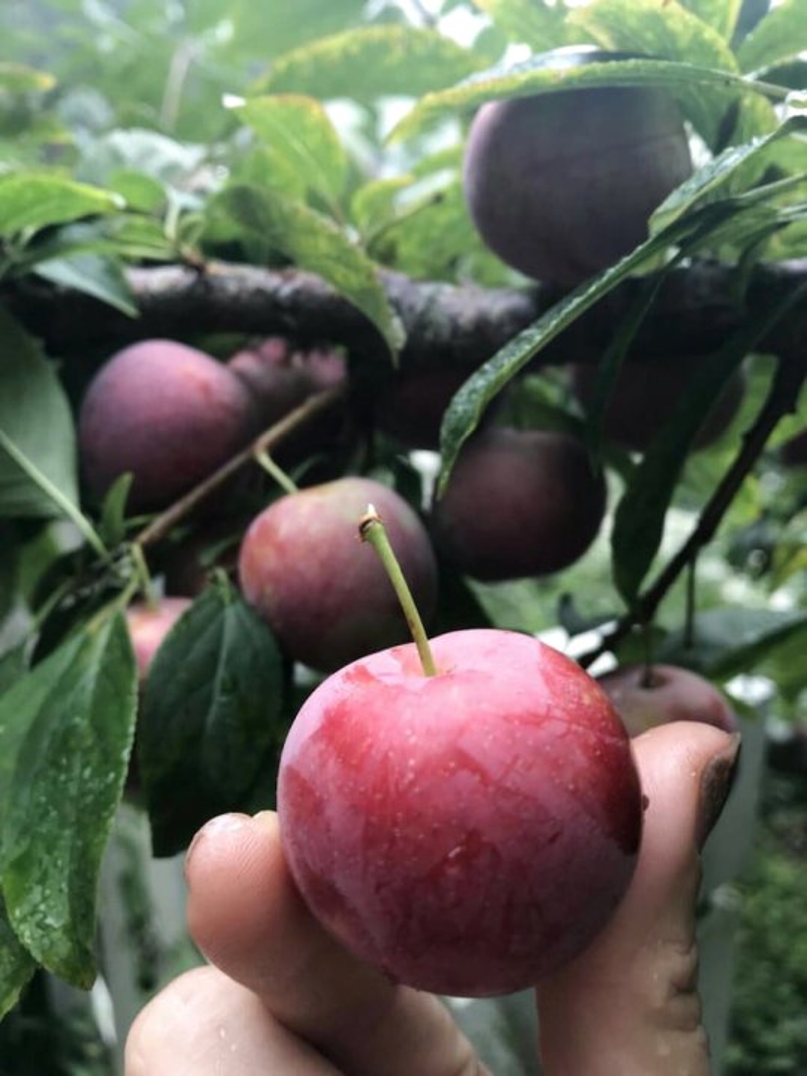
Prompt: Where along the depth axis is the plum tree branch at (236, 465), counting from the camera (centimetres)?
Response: 35.3 cm

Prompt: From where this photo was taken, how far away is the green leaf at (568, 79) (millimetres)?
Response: 275 mm

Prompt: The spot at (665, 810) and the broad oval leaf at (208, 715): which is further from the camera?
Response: the broad oval leaf at (208, 715)

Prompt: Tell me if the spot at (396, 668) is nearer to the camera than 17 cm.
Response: no

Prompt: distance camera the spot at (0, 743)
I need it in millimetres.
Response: 307 mm

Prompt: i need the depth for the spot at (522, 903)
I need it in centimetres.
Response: 23.1 cm

